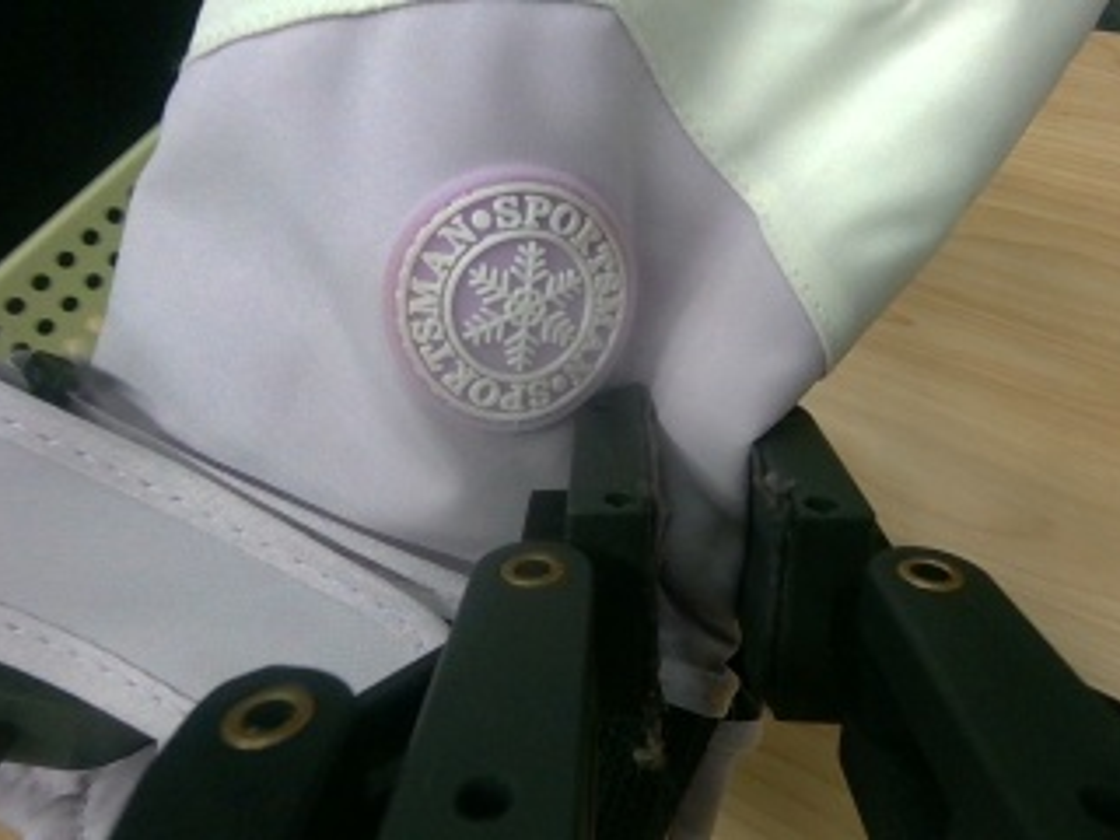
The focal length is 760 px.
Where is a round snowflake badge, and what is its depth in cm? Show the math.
Position in the image: (516, 295)
Opposite edges: (456, 407), (564, 191)
Span in pixels = sqrt((564 - 456)**2 + (407 - 191)**2) = 241 px
Physical span ~ 2.9 cm
Distance from the camera = focal length * physical span / span in pixels = 760 * 2.9 / 241 = 9.1 cm
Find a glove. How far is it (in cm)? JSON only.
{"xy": [449, 348], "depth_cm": 9.0}
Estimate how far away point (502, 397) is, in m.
0.093
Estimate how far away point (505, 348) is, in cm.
9.1
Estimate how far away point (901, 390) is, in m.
0.288
